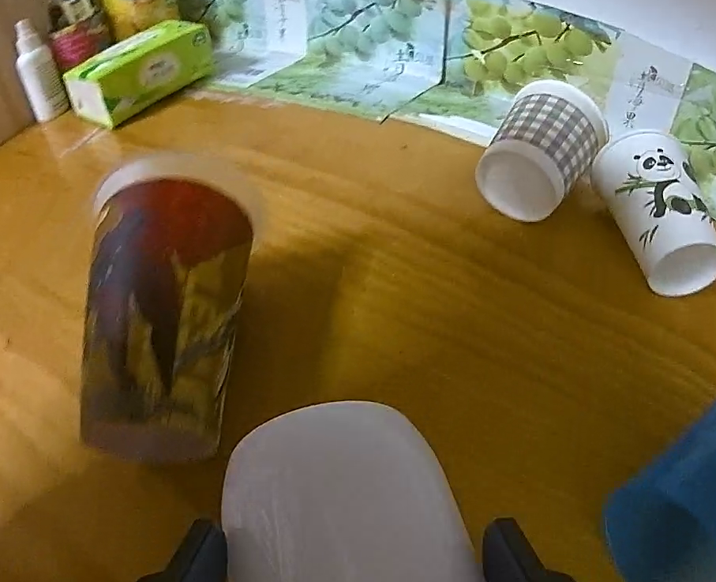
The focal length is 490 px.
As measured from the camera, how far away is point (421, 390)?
0.679 ft

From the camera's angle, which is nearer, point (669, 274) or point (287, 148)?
point (669, 274)

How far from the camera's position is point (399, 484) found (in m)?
0.105

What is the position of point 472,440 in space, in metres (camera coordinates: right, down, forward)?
(0.048, 0.060, 0.190)

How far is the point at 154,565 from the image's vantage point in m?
0.155

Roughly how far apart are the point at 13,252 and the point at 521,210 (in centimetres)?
34.9

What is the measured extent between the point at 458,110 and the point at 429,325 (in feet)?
0.781

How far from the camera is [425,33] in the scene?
407 mm

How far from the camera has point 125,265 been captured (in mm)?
168

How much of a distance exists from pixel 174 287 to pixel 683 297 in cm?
27.4

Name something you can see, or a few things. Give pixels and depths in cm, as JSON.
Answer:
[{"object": "printed red cup", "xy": [168, 317], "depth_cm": 16.2}, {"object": "checked cup", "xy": [546, 155], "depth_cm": 25.2}, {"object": "panda cup", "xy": [665, 213], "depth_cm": 22.4}, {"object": "white cup", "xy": [361, 577], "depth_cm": 8.9}, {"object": "green tissue box", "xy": [144, 71], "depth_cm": 39.8}, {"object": "wooden table", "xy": [466, 332], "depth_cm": 22.9}]

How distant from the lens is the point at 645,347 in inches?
8.76

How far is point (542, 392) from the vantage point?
0.205m

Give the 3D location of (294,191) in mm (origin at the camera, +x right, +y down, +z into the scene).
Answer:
(-40, -65, 309)

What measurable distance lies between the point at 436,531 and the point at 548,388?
0.419 feet

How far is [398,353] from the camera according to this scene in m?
0.221

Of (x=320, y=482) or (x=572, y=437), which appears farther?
(x=572, y=437)

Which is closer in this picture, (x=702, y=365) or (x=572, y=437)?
(x=572, y=437)
